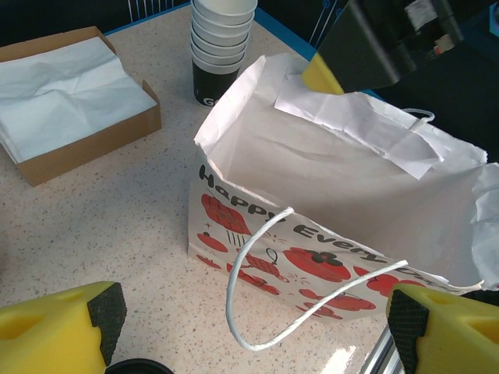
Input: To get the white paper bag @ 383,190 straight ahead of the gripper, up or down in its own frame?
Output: The gripper should go down.
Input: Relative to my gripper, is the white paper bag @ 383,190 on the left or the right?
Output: Right, judging by the image.
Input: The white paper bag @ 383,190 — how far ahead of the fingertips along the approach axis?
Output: Roughly 0.199 m.
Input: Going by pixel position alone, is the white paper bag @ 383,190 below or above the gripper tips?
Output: The white paper bag @ 383,190 appears above the gripper tips in the photo.
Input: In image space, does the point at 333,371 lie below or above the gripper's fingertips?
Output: In the frame, the point at 333,371 is below the gripper's fingertips.
